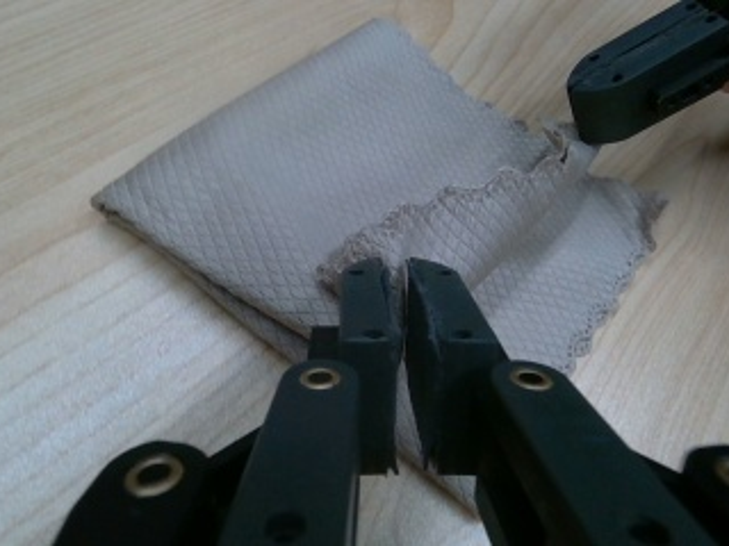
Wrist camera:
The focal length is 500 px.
Q: By what amount is the cloth at pixel (342, 160) deeper than the surface at (418, 522)?
A: ~3.9cm
Q: In this image, which is closer: the surface at (718, 244) or the surface at (263, 305)?
A: the surface at (263, 305)
Q: What distance is the surface at (511, 253) from the camera at?
A: ~13.6cm
Q: Depth estimate for the surface at (251, 203), please.
A: ~12.4cm
Q: What depth would a depth sensor at the camera report for the surface at (299, 235)?
A: ~12.3cm
Q: Looking at this photo, what's the depth of the surface at (427, 217)?
A: ~11.2cm
